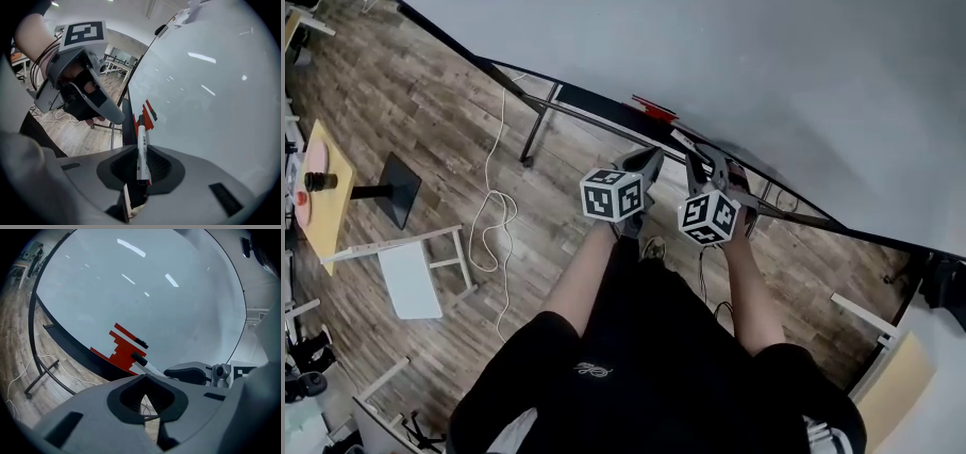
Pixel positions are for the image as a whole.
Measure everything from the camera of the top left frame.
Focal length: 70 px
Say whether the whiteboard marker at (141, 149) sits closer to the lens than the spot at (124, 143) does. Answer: Yes
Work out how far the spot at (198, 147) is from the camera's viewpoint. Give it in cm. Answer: 6.7 cm from the camera.
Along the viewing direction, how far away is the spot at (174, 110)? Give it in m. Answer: About 0.123 m from the camera.
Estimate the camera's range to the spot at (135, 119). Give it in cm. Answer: The spot at (135, 119) sits about 25.6 cm away.
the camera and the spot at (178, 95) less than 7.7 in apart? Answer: Yes
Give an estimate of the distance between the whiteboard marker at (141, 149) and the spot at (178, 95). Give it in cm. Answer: roughly 12.7 cm
